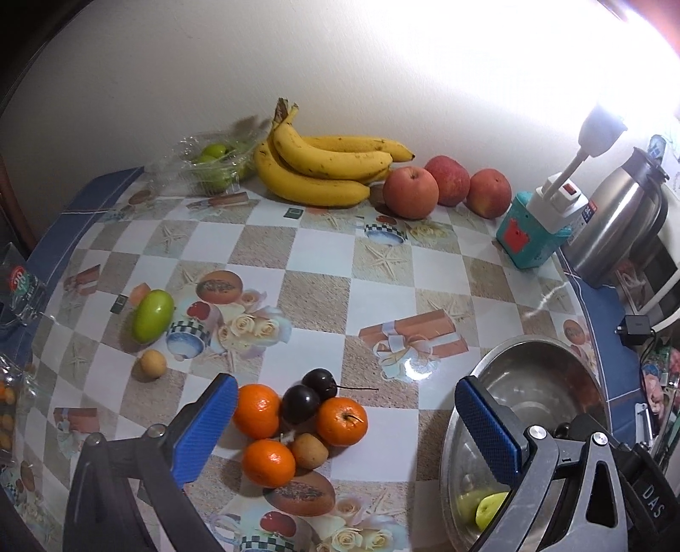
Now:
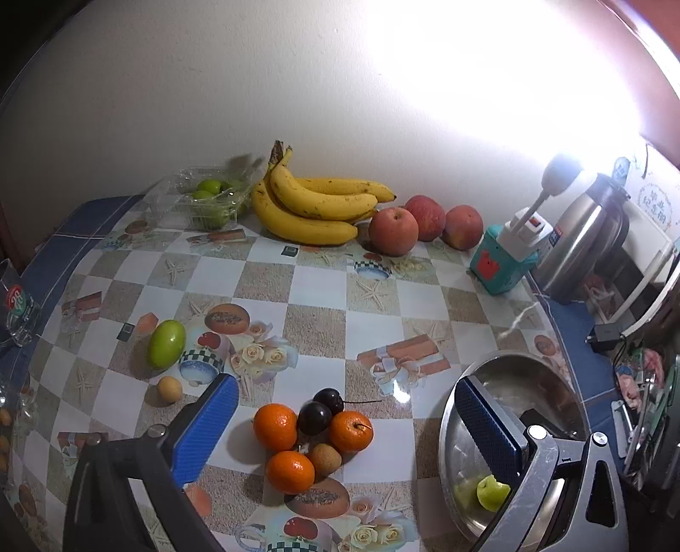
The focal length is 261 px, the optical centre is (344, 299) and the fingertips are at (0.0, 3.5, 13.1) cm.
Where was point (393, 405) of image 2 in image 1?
[396, 391]
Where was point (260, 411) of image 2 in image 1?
[241, 391]
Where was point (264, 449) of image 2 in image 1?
[244, 435]
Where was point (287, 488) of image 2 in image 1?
[261, 482]
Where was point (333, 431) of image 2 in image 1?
[320, 420]
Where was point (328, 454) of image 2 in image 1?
[312, 446]
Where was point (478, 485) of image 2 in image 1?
[483, 494]
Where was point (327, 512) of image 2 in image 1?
[308, 509]
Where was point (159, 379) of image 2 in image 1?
[144, 352]
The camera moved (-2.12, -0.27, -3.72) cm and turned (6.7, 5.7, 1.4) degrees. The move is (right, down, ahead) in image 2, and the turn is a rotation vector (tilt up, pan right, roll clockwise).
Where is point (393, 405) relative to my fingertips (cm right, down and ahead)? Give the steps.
Same point in image 1: (396, 391)
Lens distortion: small
Corrected for the turn = (396, 391) rotated by (-6.7, -5.7, -1.4) degrees = (374, 424)
Shift in x = 374 - 393 = -19 px
Pixels from centre = 374 - 344 = 30 px
Depth = (focal length * move right - pixels from centre * move ahead) / shift = (261 * (-2.12) - 30 * (-3.72)) / (-19) = (-553.32 - (-111.6)) / (-19) = -441.72 / (-19) = 23.2 cm
Right of the camera ≈ 4.7 cm
Down from the camera ≈ 10.2 cm
Offset = (right, down, depth) - fingertips = (4.7, 10.2, 23.2) - (0.0, 3.5, 13.1) = (4.7, 6.7, 10.1) cm
Is that point where the fingertips would close? no
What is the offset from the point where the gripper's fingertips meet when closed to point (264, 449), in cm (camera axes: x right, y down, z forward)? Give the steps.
Same point in image 1: (244, 435)
Lens distortion: significant, but it mostly cancels in the depth
Corrected for the turn = (244, 435) rotated by (-6.7, -5.7, -1.4) degrees = (208, 487)
Shift in x = 208 - 264 = -56 px
Pixels from centre = 208 - 344 = -136 px
Depth = (focal length * move right - pixels from centre * move ahead) / shift = (261 * (-2.12) - (-136) * (-3.72)) / (-56) = (-553.32 - 505.92) / (-56) = -1059.24 / (-56) = 18.9 cm
Right of the camera ≈ -6.8 cm
Down from the camera ≈ 12.9 cm
Offset = (right, down, depth) - fingertips = (-6.8, 12.9, 18.9) - (0.0, 3.5, 13.1) = (-6.8, 9.4, 5.8) cm
Is that point where the fingertips would close? no
